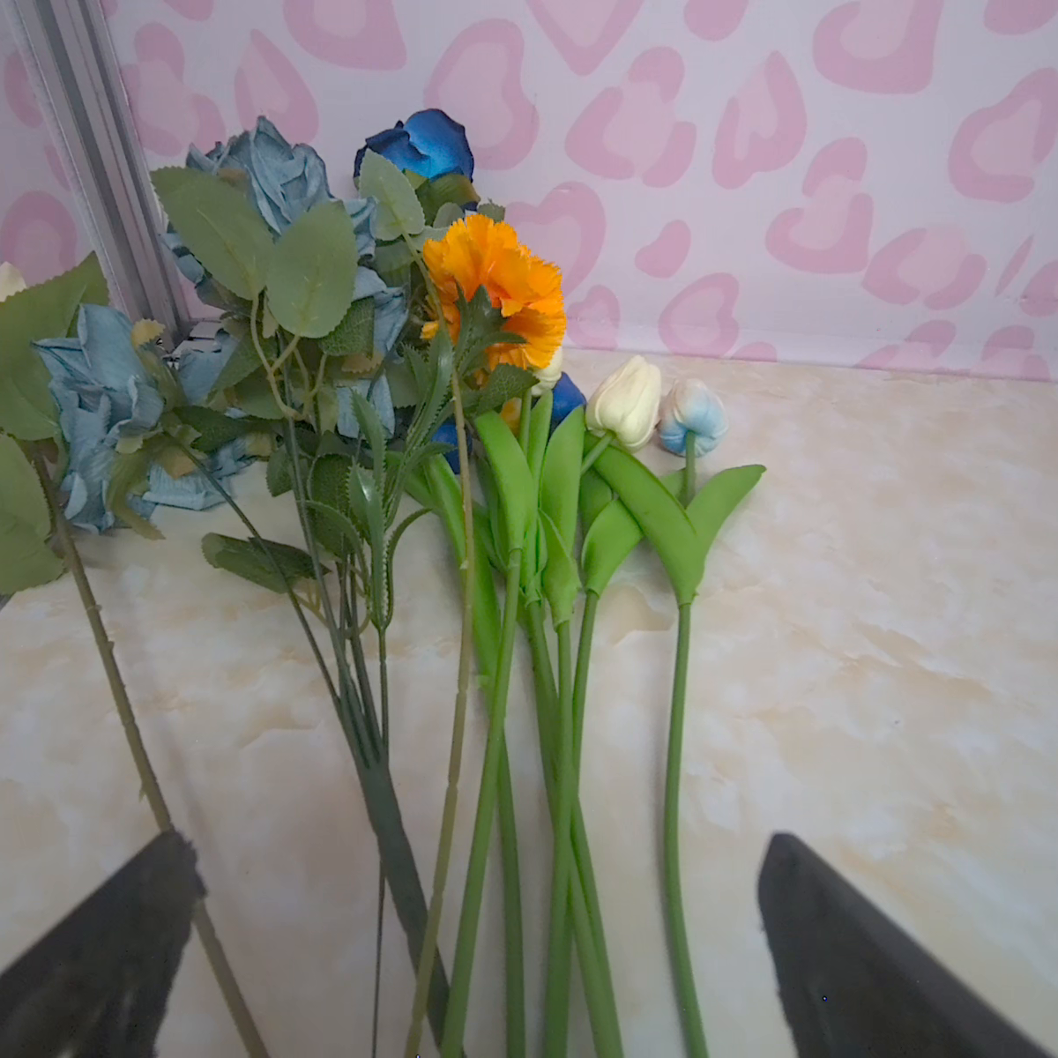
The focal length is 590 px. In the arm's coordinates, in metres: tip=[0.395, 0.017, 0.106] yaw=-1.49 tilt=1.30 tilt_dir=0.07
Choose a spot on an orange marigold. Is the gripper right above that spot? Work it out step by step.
Orange marigold: at (477, 255)
Where the gripper would land: (453, 1006)
Gap right in the picture ≈ 0.007 m
Gap up in the picture ≈ 0.234 m
Picture right, in the arm's axes = (cos(yaw), sin(yaw)) = (cos(-1.49), sin(-1.49)) = (0.081, -0.997)
Picture up, in the arm's axes = (-sin(yaw), cos(yaw)) = (0.997, 0.081)
Move = gap right * picture right + gap up * picture up = 0.007 * (0.081, -0.997) + 0.234 * (0.997, 0.081) = (0.234, 0.012) m
Goal = tip + move = (0.395, 0.017) + (0.234, 0.012) = (0.629, 0.029) m
Length of the move = sqrt(0.234^2 + 0.012^2) = 0.234 m
Lined up (within 0.02 m)? 0.234 >= 0.02, so no
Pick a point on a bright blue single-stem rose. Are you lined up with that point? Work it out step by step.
Bright blue single-stem rose: at (424, 145)
Where the gripper would land: (453, 1006)
Gap right in the picture ≈ -0.022 m
Gap up in the picture ≈ 0.350 m
Picture right, in the arm's axes = (cos(yaw), sin(yaw)) = (cos(-1.49), sin(-1.49)) = (0.081, -0.997)
Picture up, in the arm's axes = (-sin(yaw), cos(yaw)) = (0.997, 0.081)
Move = gap right * picture right + gap up * picture up = -0.022 * (0.081, -0.997) + 0.350 * (0.997, 0.081) = (0.347, 0.050) m
Goal = tip + move = (0.395, 0.017) + (0.347, 0.050) = (0.742, 0.067) m
Length of the move = sqrt(0.347^2 + 0.050^2) = 0.351 m
Lined up (within 0.02 m)? 0.351 >= 0.02, so no
